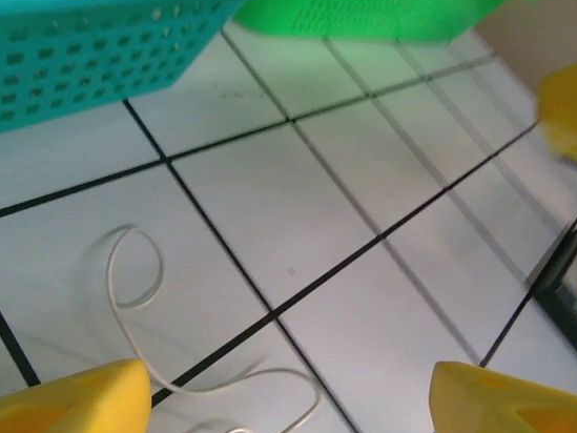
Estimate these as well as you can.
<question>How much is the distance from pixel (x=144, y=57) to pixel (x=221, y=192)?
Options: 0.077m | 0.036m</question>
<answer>0.077m</answer>
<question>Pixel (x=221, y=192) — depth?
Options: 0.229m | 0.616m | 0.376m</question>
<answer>0.229m</answer>
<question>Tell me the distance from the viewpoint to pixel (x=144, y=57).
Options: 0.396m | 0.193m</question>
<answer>0.193m</answer>
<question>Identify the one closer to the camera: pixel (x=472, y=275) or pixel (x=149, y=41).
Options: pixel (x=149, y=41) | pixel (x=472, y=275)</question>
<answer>pixel (x=149, y=41)</answer>
